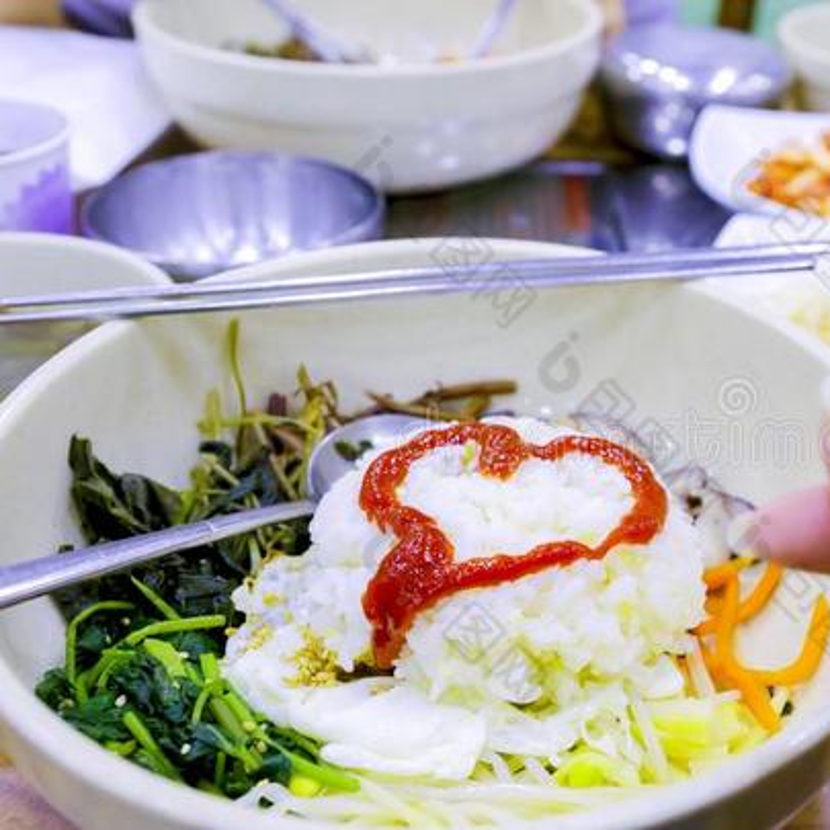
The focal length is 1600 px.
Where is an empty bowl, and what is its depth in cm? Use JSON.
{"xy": [232, 210], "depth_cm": 55.7}
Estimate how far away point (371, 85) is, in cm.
56.6
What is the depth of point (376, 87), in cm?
56.7
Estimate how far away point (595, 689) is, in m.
0.36
